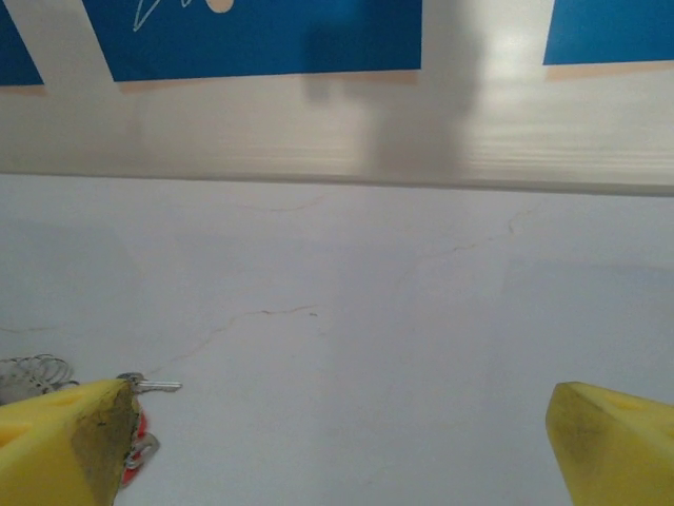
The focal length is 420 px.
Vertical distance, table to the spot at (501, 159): 0.8 in
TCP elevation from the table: 6.3 in
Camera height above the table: 9.6 in
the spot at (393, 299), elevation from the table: 0.0 in
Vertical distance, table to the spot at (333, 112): 3.1 in
